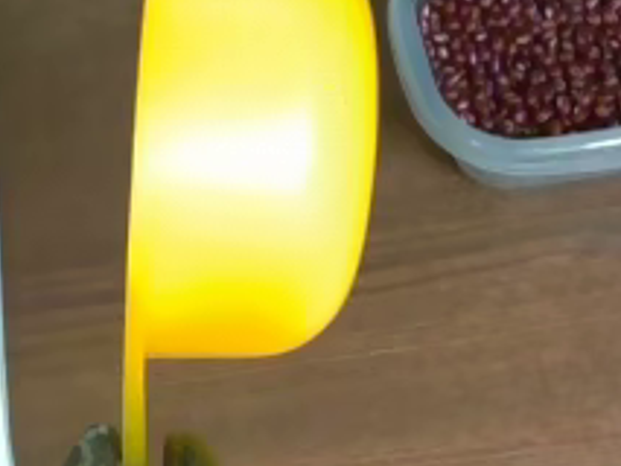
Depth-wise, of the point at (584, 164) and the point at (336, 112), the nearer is the point at (336, 112).
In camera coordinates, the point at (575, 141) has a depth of 0.363 metres.
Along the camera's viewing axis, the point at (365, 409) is 0.411 metres out.
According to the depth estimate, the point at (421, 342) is 0.419 metres from the camera.
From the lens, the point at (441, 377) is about 0.413 metres away.
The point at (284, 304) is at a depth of 0.109 metres.
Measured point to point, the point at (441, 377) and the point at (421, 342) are 0.016 metres apart.
